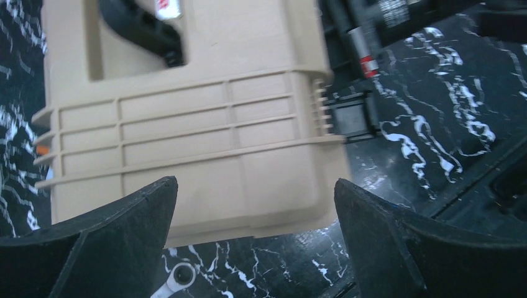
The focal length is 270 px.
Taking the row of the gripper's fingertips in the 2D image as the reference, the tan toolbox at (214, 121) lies above it.
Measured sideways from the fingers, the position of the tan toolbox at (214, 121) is 1.2 in to the left.
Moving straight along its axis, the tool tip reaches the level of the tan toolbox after 2.4 in.
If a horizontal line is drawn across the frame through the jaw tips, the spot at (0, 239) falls below it.
